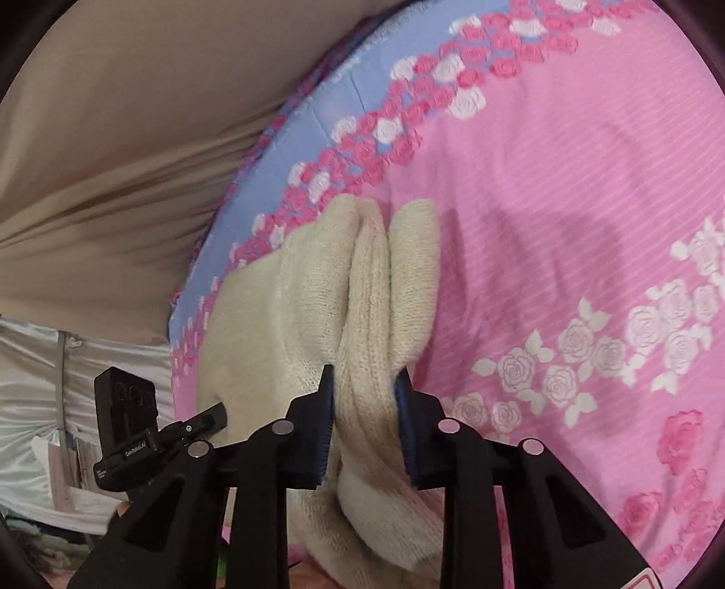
Not the pixel distance, the real one: how far is point 351,470 from point 371,140? Measure in inches. Return JSON. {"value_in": 11.0}
Not the pixel distance, the real one: how far is point 467,411 from point 219,127? Measure in inches. Return JSON. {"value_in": 21.0}
Not the pixel distance, the real one: how far is point 459,305 from point 537,417? Measure in inches. Return JSON. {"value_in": 3.5}
Which lies at a shorter distance from the camera: point 537,417 or point 371,140? Return JSON. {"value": "point 537,417"}
What is the distance between the camera and point 219,127? Measure in inches. Return JSON. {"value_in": 14.5}
Camera-wise, point 459,305 or point 351,470, which is closer? Return JSON. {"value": "point 351,470"}
